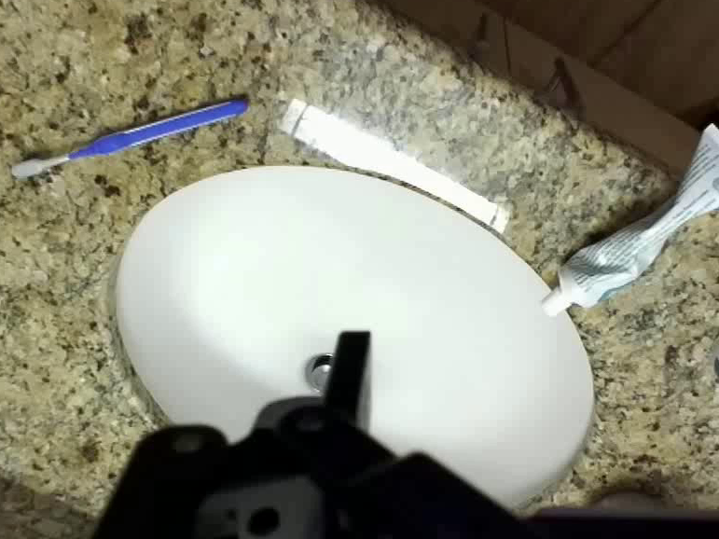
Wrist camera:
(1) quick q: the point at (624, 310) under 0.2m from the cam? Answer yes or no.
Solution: No.
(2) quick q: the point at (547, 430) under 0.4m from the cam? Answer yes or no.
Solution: No.
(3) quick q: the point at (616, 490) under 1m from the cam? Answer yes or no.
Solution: Yes.
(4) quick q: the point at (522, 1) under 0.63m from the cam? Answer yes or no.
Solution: No.
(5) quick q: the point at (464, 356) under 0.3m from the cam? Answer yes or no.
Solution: No.
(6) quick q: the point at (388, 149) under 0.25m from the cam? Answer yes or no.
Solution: No.
